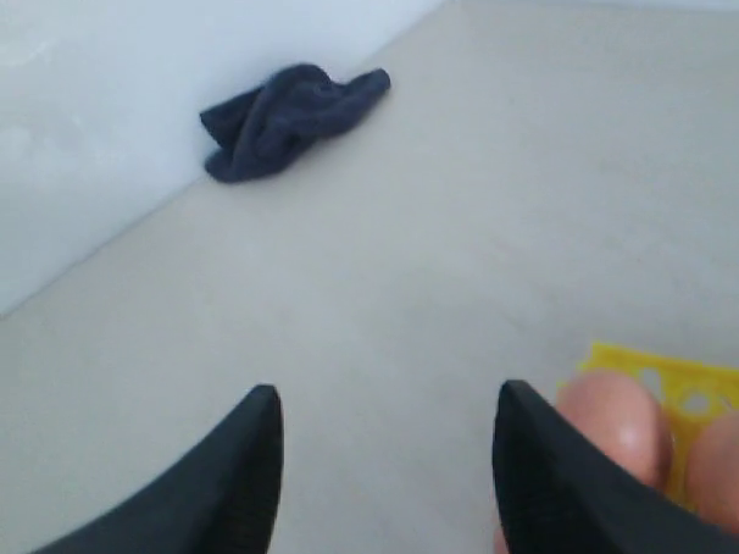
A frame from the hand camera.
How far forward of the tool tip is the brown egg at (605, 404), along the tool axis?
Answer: approx. 3.2 inches
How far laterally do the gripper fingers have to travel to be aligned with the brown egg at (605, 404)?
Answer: right by 3.1 inches
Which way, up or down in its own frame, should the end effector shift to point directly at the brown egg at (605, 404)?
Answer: down
